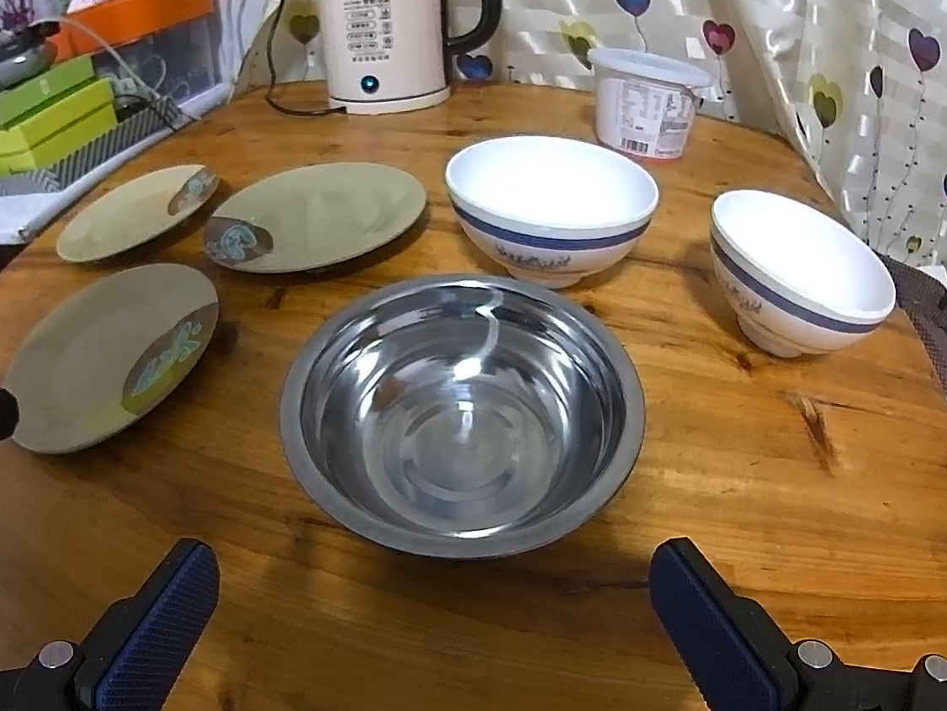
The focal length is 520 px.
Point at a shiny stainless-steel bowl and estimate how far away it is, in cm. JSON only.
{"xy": [466, 416], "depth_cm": 21.8}
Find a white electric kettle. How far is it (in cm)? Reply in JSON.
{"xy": [391, 47], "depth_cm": 45.2}
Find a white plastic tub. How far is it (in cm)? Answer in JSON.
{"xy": [648, 97], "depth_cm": 35.9}
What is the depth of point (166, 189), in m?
0.390
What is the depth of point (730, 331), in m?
0.251
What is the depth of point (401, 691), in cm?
14.7
